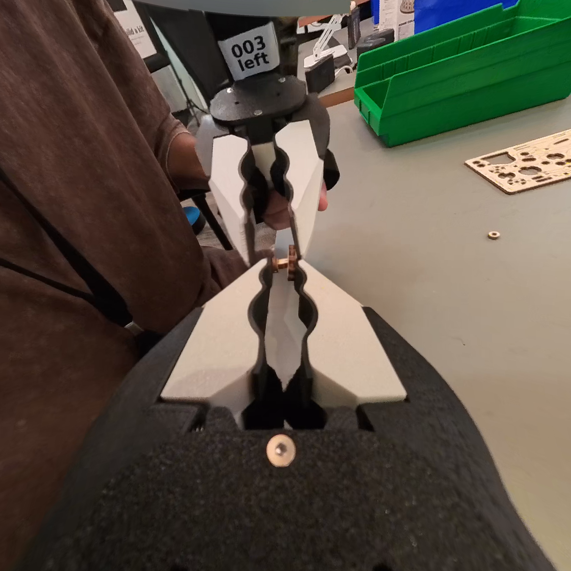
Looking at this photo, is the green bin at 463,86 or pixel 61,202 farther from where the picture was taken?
green bin at 463,86
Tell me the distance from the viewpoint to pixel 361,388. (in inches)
2.6
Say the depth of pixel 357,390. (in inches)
2.6
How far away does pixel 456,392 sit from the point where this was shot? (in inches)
6.9
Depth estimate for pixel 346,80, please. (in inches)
26.9
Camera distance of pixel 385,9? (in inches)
30.7
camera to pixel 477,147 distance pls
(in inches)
13.9
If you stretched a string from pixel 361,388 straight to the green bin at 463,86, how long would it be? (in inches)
19.2
